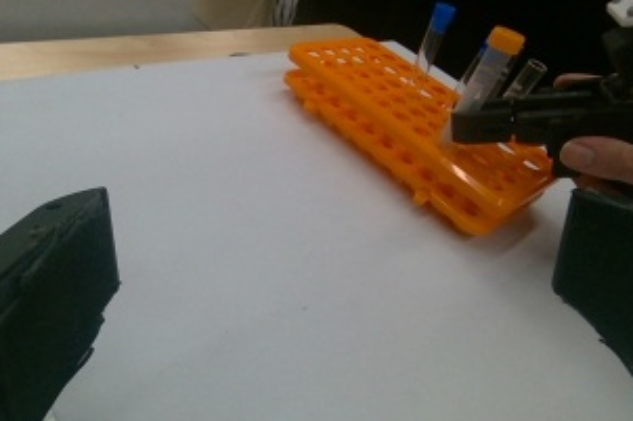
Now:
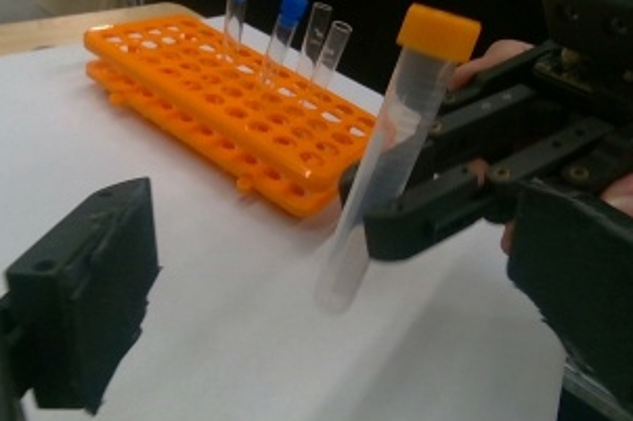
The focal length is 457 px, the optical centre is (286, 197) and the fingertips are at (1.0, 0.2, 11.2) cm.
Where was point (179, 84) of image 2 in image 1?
[371, 100]
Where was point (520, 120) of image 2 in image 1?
out of view
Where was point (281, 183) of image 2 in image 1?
[455, 201]
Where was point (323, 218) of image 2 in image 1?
[492, 240]
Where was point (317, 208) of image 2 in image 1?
[487, 229]
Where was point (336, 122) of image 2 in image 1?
[510, 153]
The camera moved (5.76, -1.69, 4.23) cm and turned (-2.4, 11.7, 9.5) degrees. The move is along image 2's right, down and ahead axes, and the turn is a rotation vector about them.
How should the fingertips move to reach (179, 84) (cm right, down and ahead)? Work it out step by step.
Match in image 1: (371, 100)
Lens distortion: small
Without the rotation = (371, 100) rotated by (2.4, -11.7, -9.5) degrees = (259, 76)
Shift in x = 259 - 179 = 80 px
Pixels from centre = 259 - 286 = -27 px
Depth = (focal length * move right - pixels from centre * move ahead) / shift = (457 * 5.76 - (-27) * 4.23) / 80 = (2632.32 - (-114.21)) / 80 = 2746.53 / 80 = 34.3 cm
Right of the camera = (x - centre x) * depth / focal length = (179 - 286) * 34.3 / 457 = -8.0 cm
Down from the camera = (y - centre y) * depth / focal length = (84 - 197) * 34.3 / 457 = -8.5 cm
Offset = (right, down, depth) - fingertips = (-8.0, -8.5, 34.3) - (1.0, 0.2, 11.2) = (-9.0, -8.7, 23.1) cm
Between the fingers? no
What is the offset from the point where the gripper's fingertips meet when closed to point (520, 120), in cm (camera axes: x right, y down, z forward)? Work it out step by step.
Match in image 1: out of view, so can't triangulate
Depth ≈ 18.4 cm
Right of the camera = (x - centre x) * depth / focal length = (520 - 286) * 18.4 / 457 = 9.4 cm
Down from the camera = (y - centre y) * depth / focal length = (120 - 197) * 18.4 / 457 = -3.1 cm
Offset = (right, down, depth) - fingertips = (9.4, -3.1, 18.4) - (1.0, 0.2, 11.2) = (8.4, -3.3, 7.2) cm
Between the fingers? no
